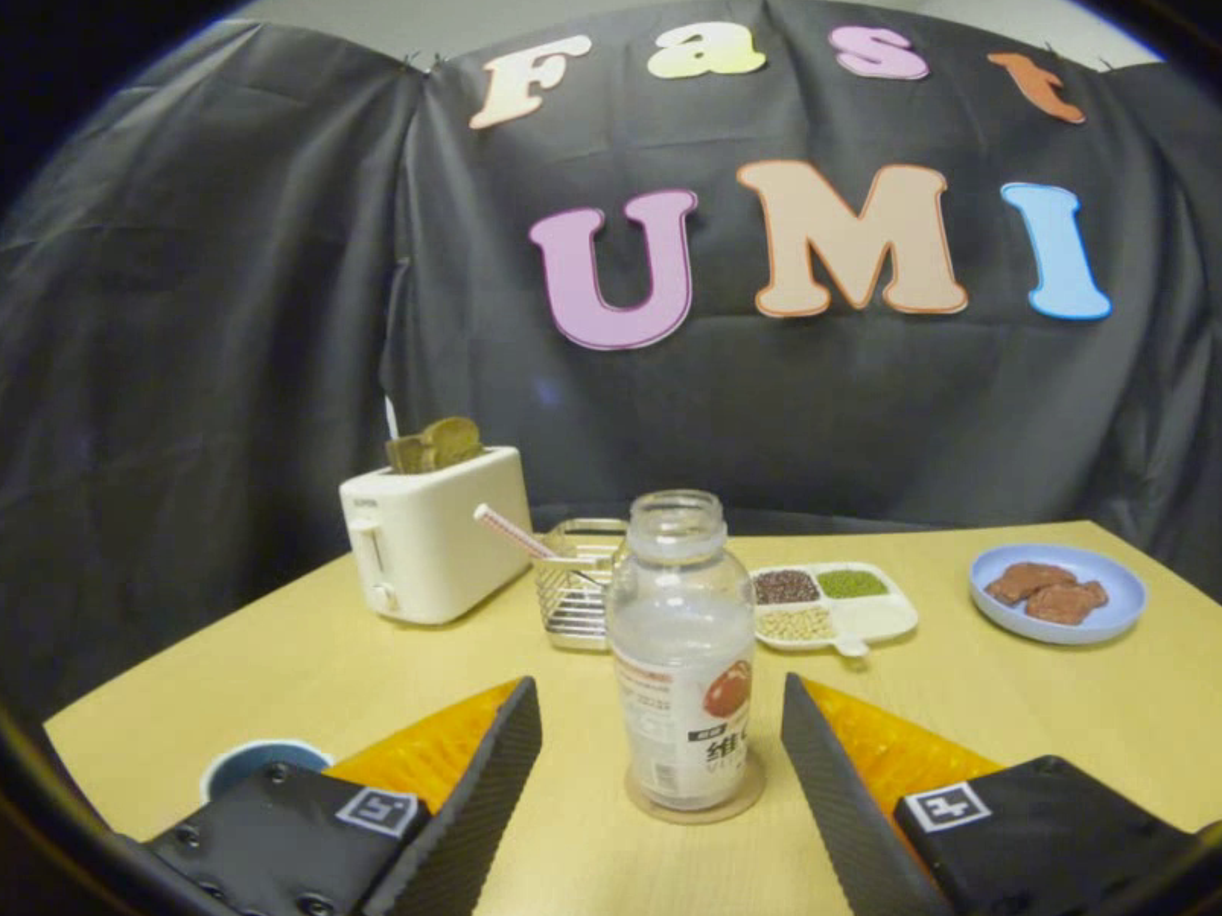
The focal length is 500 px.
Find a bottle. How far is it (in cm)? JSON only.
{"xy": [684, 653], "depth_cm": 16.8}
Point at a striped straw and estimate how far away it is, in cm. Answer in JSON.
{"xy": [515, 533], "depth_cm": 34.0}
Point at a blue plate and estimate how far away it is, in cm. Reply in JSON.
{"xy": [1085, 632], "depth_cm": 26.6}
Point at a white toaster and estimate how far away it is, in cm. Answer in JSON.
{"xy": [434, 531], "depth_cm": 40.9}
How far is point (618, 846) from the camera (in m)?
0.181
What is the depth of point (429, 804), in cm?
7.0
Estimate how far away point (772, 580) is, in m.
0.441
